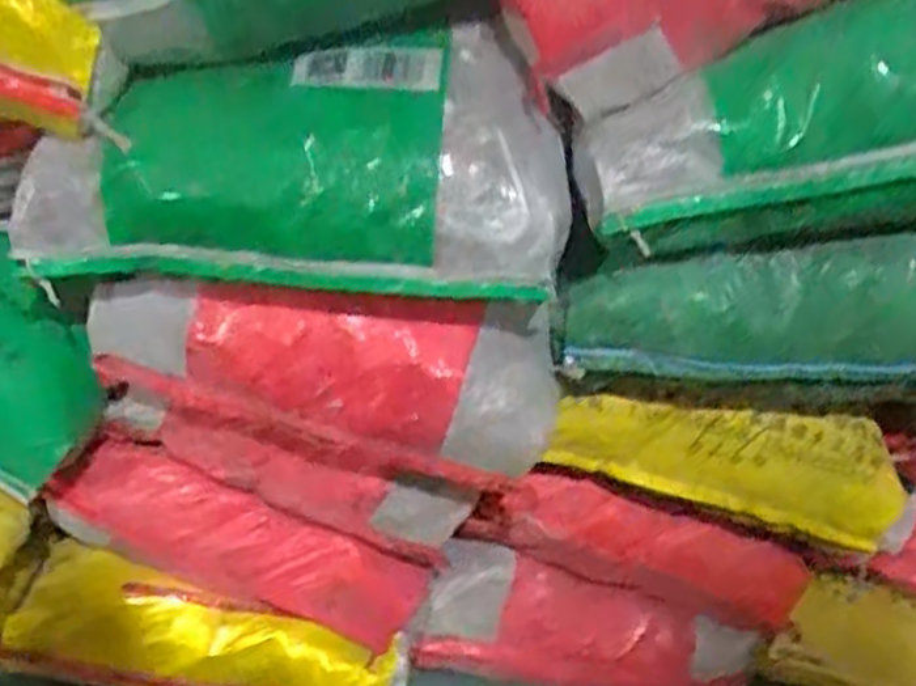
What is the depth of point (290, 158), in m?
0.576
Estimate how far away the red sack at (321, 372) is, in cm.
71.3
